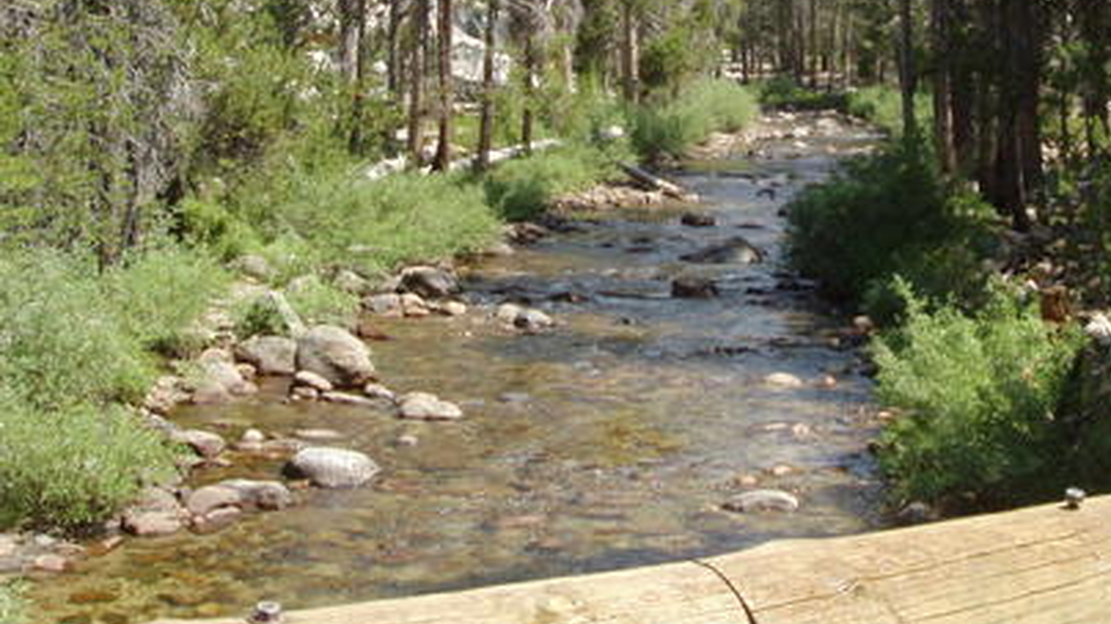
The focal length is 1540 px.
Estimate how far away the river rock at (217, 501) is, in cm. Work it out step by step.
Endpoints: (184, 503), (244, 489)
Actual span ≈ 41.2 cm
Span in pixels = √((244 − 184)² + (503 − 489)²) = 62 px
Depth = focal length × actual span ÷ span in pixels = 1540 × 41.2 ÷ 62 = 1023.4 cm
